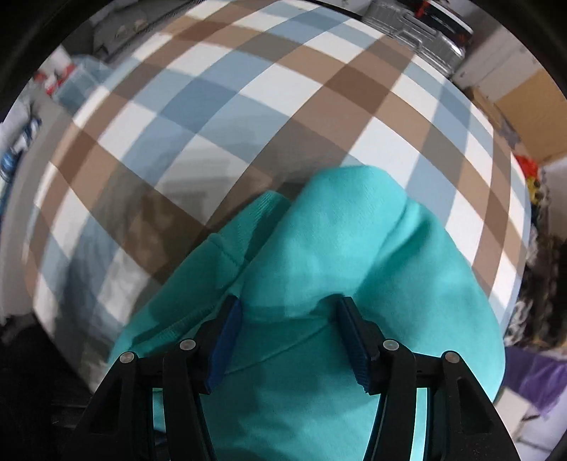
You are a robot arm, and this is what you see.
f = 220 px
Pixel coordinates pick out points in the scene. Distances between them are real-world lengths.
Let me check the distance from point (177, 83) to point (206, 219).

169 millimeters

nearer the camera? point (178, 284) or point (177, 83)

Point (178, 284)

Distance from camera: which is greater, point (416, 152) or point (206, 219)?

Point (416, 152)

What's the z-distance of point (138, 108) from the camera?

160 millimeters

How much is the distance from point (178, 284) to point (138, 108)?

200 millimeters

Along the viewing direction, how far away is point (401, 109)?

189 millimeters

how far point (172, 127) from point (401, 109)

244 millimeters

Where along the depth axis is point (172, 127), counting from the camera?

162 millimeters

